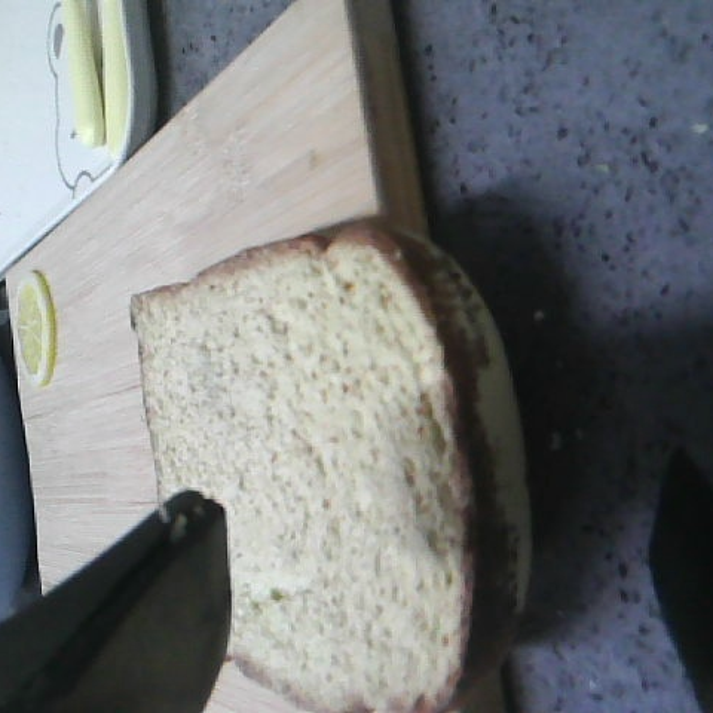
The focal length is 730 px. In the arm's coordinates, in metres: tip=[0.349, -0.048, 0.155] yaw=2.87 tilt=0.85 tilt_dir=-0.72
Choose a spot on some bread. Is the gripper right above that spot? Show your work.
Bread: at (327, 379)
Going straight down, the gripper lands at: (615, 485)
Offset right in the image: about -0.052 m
Offset up in the image: about 0.023 m
Image right, in the arm's axes = (cos(yaw), sin(yaw)) = (cos(2.87), sin(2.87)) = (-0.963, 0.268)
Image up, in the arm's axes = (-sin(yaw), cos(yaw)) = (-0.268, -0.963)
Move = offset right * image right + offset up * image up = -0.052 * (-0.963, 0.268) + 0.023 * (-0.268, -0.963) = (0.044, -0.036) m
New position = tip + move = (0.349, -0.048) + (0.044, -0.036) = (0.393, -0.084) m
Distance to move = sqrt(0.044^2 + (-0.036)^2) = 0.057 m
Lined up (within 0.02 m)? 0.057 >= 0.02, so no
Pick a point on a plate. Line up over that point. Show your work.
Plate: at (0, 594)
Going straight down, the gripper lands at: (615, 485)
Offset right in the image: about -0.425 m
Offset up in the image: about -0.126 m
Image right, in the arm's axes = (cos(yaw), sin(yaw)) = (cos(2.87), sin(2.87)) = (-0.963, 0.268)
Image up, in the arm's axes = (-sin(yaw), cos(yaw)) = (-0.268, -0.963)
Move = offset right * image right + offset up * image up = -0.425 * (-0.963, 0.268) + (-0.126) * (-0.268, -0.963) = (0.443, 0.007) m
New position = tip + move = (0.349, -0.048) + (0.443, 0.007) = (0.792, -0.041) m
Distance to move = sqrt(0.443^2 + 0.007^2) = 0.443 m
Already lined up (within 0.02 m)? 0.443 >= 0.02, so no
